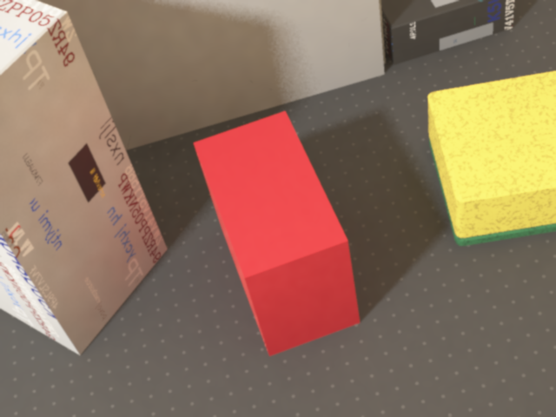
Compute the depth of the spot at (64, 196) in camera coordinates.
Around 39.0 cm.
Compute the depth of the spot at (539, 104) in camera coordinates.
Around 44.8 cm.
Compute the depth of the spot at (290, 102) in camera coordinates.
Around 52.8 cm.
